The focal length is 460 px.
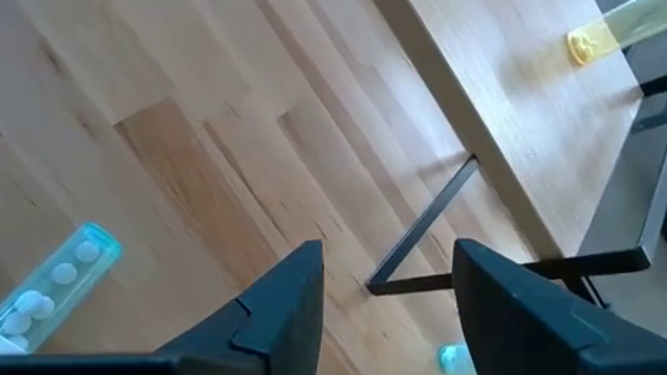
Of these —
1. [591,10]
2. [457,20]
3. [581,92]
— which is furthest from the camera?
[591,10]

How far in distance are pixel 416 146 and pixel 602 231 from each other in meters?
0.19

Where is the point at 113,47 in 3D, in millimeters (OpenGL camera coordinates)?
(-123, 78, -259)

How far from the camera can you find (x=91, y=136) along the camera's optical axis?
0.24 meters

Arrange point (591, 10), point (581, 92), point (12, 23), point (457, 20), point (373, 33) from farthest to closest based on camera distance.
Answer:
point (373, 33) → point (591, 10) → point (581, 92) → point (12, 23) → point (457, 20)

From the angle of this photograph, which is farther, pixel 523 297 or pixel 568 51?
pixel 568 51

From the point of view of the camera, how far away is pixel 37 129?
0.23 metres

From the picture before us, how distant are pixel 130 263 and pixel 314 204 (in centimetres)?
12.1

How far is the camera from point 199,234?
0.26m

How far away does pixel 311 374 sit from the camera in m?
0.09

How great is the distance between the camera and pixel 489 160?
200 millimetres

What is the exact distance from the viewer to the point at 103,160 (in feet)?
0.79

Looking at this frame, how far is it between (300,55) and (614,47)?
206 millimetres

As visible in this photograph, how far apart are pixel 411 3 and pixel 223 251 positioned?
16.8 centimetres

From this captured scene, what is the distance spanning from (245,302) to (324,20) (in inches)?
12.75

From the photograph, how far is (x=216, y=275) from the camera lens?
0.858 ft

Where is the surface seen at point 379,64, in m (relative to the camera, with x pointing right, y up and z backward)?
(0.039, 0.105, -0.386)

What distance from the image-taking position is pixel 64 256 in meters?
0.21

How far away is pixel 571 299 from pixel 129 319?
0.22 metres

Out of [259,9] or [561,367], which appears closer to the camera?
[561,367]

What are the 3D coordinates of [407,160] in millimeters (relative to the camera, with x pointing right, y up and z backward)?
(62, 22, -378)

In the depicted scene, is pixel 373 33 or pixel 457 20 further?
pixel 373 33

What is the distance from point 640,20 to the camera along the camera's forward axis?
244 millimetres
